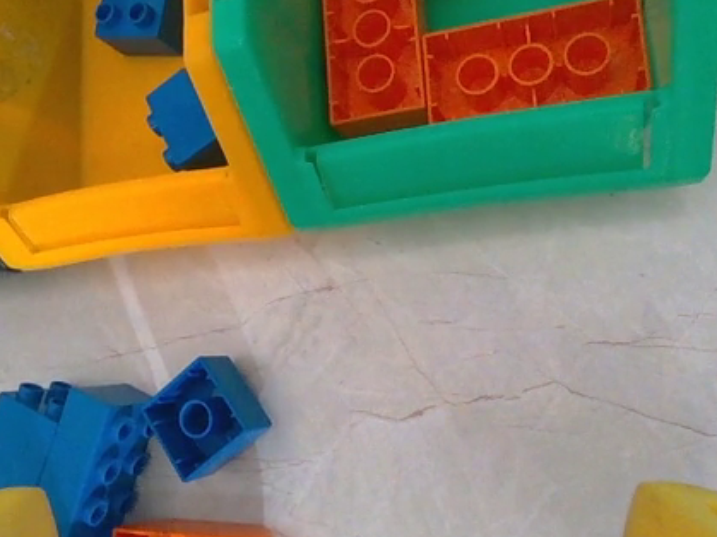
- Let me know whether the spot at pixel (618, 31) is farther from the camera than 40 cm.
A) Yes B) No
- B
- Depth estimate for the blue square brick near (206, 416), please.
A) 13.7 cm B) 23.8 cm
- B
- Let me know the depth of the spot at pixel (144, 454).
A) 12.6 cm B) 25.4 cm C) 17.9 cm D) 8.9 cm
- B
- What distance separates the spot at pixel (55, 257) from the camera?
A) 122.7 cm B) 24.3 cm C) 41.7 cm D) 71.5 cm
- B
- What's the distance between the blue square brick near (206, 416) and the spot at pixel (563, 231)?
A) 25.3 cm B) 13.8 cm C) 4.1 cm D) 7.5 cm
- B
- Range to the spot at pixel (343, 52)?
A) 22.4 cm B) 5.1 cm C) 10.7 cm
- A
